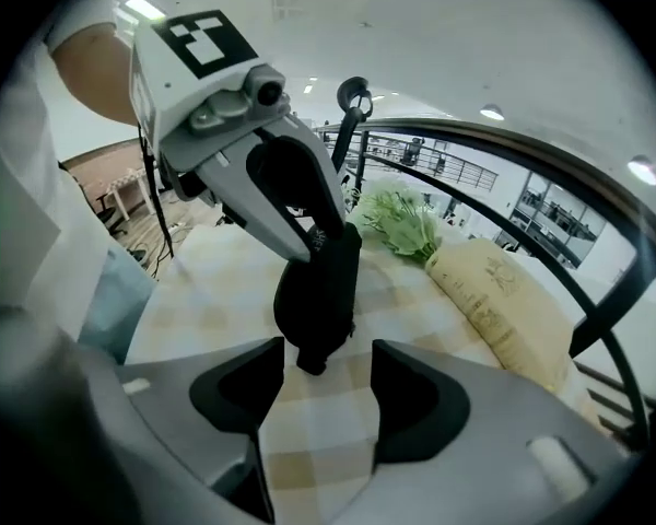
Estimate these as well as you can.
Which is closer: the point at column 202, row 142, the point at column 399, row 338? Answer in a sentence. Of the point at column 202, row 142 and the point at column 399, row 338, the lower depth value goes to the point at column 202, row 142.
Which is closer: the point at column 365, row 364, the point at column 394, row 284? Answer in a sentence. Of the point at column 365, row 364 and the point at column 394, row 284, the lower depth value goes to the point at column 365, row 364.
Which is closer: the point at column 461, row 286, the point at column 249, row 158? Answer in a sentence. Of the point at column 461, row 286 and the point at column 249, row 158, the lower depth value goes to the point at column 249, row 158.
